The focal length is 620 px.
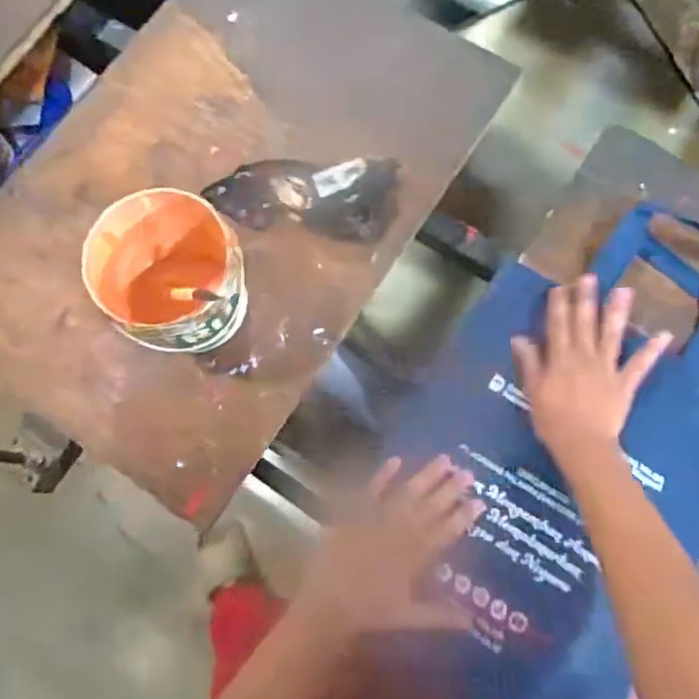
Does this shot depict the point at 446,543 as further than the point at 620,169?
No

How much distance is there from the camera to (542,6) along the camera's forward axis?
137.1 cm

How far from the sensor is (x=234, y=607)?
1414 millimetres

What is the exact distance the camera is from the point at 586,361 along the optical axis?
0.593 m

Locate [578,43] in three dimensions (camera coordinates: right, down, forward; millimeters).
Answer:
(490, -657, 1335)

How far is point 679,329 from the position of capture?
24.67 inches

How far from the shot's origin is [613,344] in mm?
595

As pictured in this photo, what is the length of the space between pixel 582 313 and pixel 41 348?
546 mm

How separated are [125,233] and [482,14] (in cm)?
123.7

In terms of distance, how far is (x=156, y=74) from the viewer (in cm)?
71.8

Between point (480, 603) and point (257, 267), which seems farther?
point (257, 267)

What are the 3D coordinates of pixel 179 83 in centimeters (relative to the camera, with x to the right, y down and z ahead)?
(-19.4, -30.4, 71.1)

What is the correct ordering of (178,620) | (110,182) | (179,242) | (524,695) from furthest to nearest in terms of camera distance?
(178,620)
(110,182)
(179,242)
(524,695)

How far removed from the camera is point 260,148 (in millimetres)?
674

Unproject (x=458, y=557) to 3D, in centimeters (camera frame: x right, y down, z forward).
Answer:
(10.0, 19.1, 57.2)

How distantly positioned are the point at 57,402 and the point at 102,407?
4.8 centimetres

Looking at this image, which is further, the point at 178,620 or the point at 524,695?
the point at 178,620

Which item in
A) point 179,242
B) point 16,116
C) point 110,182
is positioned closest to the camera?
point 179,242

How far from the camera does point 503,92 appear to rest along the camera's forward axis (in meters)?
0.711

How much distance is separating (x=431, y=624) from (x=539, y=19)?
1315 mm

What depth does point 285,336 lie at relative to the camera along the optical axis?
0.631m

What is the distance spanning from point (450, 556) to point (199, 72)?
59.1 cm

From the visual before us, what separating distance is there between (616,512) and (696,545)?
0.159 metres
